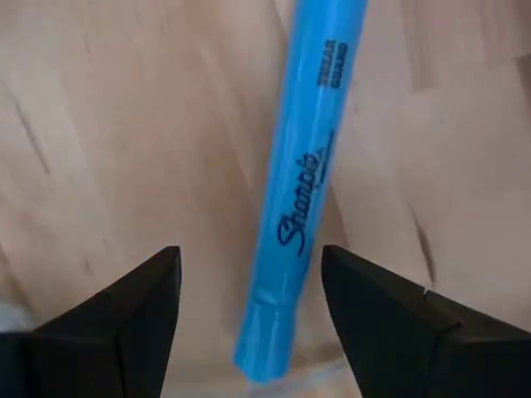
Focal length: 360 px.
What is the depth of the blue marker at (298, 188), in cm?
9.9
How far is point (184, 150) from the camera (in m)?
0.12
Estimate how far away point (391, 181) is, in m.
0.11
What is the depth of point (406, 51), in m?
0.10
